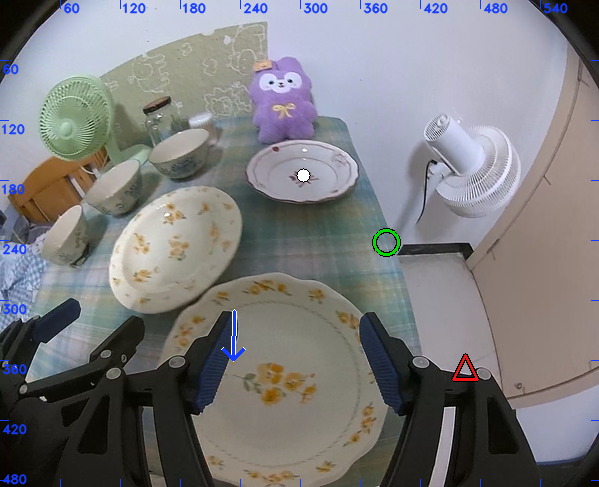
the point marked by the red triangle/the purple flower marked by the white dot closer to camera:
the purple flower marked by the white dot
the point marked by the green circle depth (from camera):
0.293 metres
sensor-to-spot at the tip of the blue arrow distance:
0.210 metres
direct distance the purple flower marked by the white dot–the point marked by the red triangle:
1.111 metres
